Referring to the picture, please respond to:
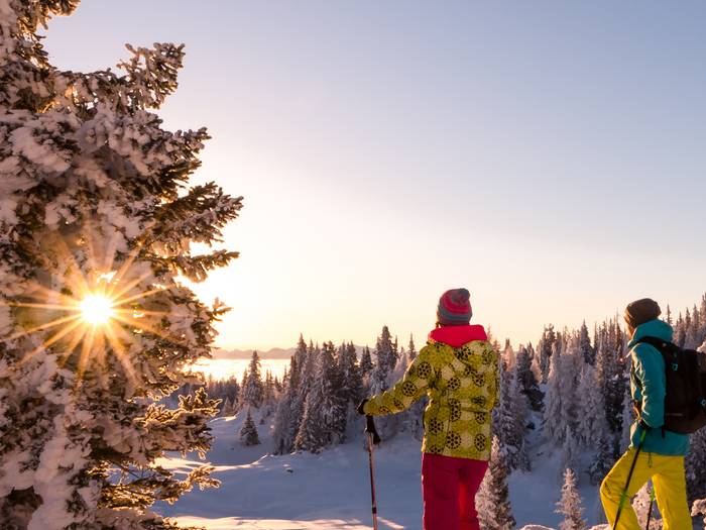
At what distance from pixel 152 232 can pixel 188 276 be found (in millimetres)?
447

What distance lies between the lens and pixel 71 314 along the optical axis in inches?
269

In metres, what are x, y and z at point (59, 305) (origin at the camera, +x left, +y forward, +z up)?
(2.21, 6.83, -0.31)

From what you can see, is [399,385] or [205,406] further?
[205,406]

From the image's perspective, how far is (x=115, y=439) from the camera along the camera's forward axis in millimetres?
6749

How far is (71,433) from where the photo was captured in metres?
6.36

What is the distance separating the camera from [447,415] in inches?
269

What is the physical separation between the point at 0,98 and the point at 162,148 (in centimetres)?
153

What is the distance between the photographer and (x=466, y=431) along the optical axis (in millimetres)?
6768

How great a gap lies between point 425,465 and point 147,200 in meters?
2.99

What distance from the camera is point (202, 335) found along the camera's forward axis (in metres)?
7.08

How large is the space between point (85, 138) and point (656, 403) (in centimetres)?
498

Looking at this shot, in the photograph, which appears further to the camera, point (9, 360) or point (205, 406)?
point (205, 406)

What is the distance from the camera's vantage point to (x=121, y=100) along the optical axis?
7727 mm

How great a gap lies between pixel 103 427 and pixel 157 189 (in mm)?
1921

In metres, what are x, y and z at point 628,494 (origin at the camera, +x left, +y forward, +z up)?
(-2.31, 6.84, -1.91)

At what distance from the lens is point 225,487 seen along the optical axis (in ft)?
269

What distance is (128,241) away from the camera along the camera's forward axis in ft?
21.8

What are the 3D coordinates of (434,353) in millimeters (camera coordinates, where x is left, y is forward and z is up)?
(-684, 6862, -722)

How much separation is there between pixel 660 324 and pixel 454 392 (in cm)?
184

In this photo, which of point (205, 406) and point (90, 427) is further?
point (205, 406)
